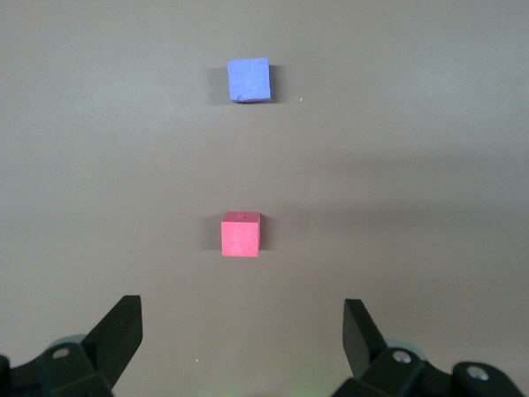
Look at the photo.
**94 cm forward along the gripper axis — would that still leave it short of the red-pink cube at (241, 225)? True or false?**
False.

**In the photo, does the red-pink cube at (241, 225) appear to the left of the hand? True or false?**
True.

